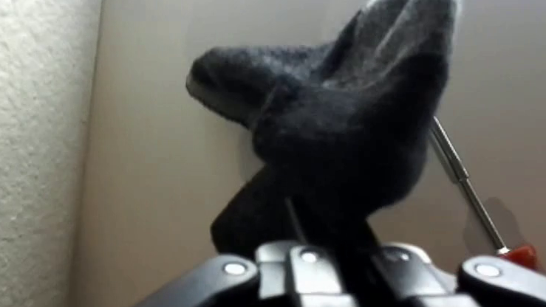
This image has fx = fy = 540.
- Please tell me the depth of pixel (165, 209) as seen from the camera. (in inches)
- 12.4 in
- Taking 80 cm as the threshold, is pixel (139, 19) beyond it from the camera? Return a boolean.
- False
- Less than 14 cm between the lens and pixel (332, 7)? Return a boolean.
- False
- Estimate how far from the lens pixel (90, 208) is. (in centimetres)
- 31.7 cm
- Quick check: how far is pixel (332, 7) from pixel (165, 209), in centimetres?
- 15.4 cm
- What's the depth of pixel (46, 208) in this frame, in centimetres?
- 27.8 cm
